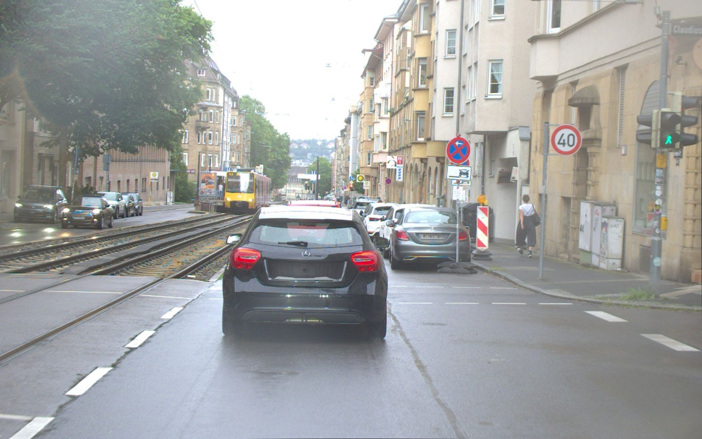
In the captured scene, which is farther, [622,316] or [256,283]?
[622,316]

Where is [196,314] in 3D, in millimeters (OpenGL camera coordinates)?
(-1908, -1236, -15677)

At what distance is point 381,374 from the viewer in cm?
1070

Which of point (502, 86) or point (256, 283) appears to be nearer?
point (256, 283)

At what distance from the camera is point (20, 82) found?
4136 cm

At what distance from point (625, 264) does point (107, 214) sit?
31.0 m

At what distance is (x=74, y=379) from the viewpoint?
9.99 metres

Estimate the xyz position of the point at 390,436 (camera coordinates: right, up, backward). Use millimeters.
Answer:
(265, -1400, -7980)

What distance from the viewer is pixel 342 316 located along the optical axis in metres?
12.6

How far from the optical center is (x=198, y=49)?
6356cm

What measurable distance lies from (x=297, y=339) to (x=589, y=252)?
1852 centimetres

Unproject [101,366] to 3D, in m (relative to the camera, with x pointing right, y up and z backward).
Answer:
(-2.15, -1.31, -10.91)

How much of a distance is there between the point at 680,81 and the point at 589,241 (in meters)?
7.82

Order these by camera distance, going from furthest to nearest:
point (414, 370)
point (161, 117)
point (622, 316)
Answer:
point (161, 117) → point (622, 316) → point (414, 370)

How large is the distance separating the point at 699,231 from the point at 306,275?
9.39 meters

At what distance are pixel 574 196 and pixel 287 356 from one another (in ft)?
70.2

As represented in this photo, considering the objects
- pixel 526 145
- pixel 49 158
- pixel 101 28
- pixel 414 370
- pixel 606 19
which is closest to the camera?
pixel 414 370

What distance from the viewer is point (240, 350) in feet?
40.3

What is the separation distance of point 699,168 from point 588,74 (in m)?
10.5

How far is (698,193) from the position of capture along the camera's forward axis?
21.6 meters

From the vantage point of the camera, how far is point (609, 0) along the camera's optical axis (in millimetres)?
30799

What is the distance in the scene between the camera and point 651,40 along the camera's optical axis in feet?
83.4

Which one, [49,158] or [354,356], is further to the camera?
[49,158]
